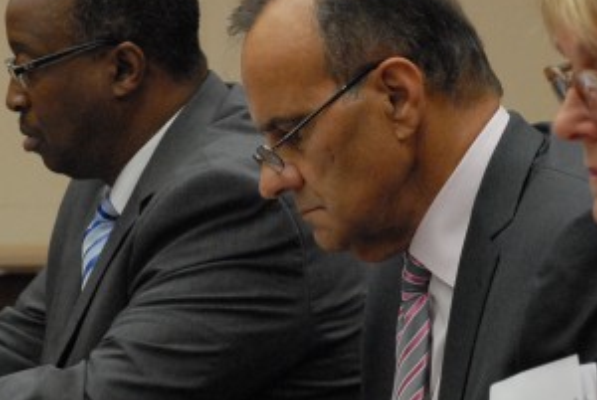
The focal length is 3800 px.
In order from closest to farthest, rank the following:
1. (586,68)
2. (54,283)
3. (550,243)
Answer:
(586,68) → (550,243) → (54,283)

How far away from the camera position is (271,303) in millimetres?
5780

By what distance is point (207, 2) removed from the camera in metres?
14.2

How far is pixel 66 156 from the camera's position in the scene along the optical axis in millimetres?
6529

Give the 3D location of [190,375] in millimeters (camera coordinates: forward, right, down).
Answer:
(5588, -160, 258)

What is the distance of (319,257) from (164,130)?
0.68 metres

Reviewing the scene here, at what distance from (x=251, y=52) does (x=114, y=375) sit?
0.90m

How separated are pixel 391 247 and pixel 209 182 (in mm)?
1140

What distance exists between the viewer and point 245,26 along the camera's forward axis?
16.1ft

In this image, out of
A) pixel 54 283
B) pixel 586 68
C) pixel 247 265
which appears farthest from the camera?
pixel 54 283

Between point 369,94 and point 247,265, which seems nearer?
point 369,94

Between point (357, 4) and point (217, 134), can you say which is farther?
point (217, 134)

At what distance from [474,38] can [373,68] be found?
196 mm

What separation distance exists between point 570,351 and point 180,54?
2.35m

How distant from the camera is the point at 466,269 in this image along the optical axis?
4.51 metres

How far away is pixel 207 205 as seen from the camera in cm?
586

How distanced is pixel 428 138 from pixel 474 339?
1.16ft

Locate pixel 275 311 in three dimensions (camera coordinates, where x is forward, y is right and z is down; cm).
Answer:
(577, -3, 17)

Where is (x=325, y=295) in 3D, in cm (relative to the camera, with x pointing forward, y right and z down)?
(590, 4, 15)

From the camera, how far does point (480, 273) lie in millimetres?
4481

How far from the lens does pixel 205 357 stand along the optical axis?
5616mm

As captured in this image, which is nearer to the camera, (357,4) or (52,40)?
(357,4)

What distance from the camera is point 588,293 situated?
4272 mm
